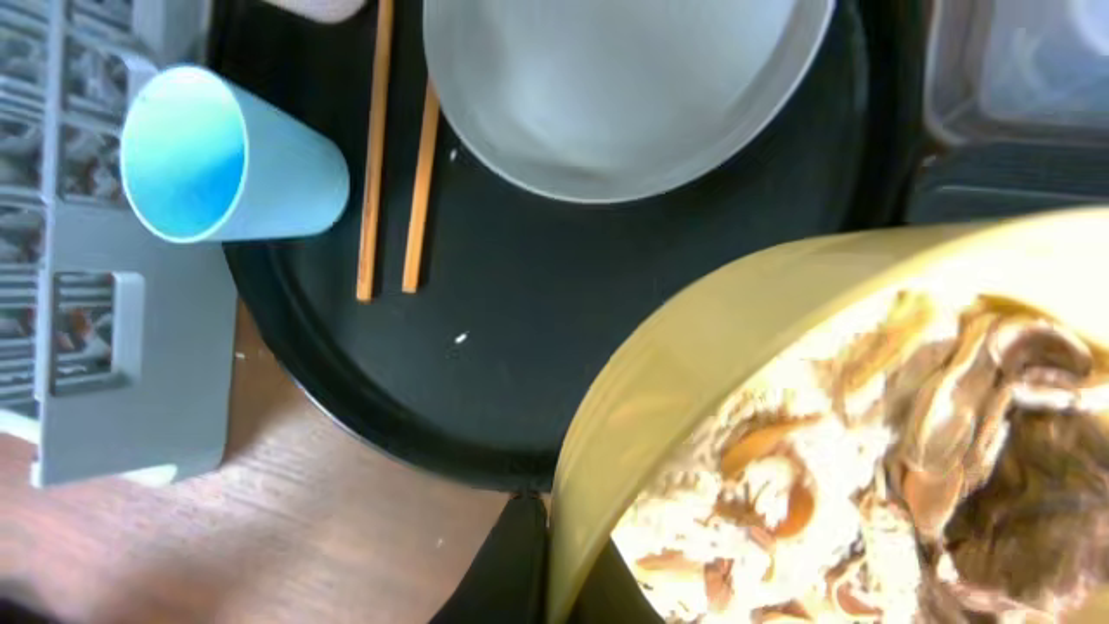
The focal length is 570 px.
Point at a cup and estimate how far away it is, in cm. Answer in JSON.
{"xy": [205, 193], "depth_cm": 28.1}
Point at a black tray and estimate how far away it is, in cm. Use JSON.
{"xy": [453, 370], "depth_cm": 30.5}
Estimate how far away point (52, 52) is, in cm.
25.3
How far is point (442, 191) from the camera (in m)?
0.30
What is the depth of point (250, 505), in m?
0.36
